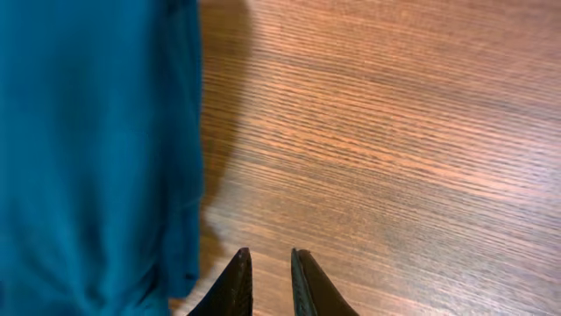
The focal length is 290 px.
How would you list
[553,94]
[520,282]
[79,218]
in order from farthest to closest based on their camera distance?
[79,218]
[520,282]
[553,94]

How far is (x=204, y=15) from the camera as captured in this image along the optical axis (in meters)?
0.18

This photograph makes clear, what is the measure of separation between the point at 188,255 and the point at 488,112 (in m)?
0.22

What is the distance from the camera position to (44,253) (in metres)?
0.23

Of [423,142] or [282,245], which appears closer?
[423,142]

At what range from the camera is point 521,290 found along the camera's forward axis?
0.594 ft

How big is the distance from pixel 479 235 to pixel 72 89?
29.0cm

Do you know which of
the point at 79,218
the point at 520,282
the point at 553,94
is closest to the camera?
the point at 553,94

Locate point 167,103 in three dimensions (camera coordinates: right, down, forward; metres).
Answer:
(-0.075, -0.037, 0.194)

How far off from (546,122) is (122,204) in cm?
27.6

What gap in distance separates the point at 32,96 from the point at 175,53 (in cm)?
11.2

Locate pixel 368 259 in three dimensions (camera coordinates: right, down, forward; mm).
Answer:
(62, 70, 194)

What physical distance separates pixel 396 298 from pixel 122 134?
22.2cm

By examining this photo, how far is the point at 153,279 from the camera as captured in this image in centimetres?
22.5

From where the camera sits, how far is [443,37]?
0.533ft

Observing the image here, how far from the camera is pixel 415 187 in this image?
18.0 centimetres

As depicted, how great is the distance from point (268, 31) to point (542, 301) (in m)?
0.24

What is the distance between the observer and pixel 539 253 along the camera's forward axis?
0.574ft

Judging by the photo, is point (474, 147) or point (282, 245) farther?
point (282, 245)

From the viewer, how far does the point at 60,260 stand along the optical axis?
23.0 centimetres

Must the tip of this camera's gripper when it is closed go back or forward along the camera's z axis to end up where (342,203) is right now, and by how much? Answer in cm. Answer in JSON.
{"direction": "forward", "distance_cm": 9.5}

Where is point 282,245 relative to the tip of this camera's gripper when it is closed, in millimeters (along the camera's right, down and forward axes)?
(4, 28, 108)

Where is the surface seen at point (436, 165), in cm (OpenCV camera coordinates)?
(9.9, 0.5, 17.6)

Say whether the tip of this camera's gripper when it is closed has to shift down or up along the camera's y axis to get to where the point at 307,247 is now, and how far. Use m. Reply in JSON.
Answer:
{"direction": "down", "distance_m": 0.028}

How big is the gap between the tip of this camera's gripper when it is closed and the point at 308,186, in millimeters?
100

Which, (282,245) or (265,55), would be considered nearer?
(265,55)

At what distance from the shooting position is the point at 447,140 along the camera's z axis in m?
0.17
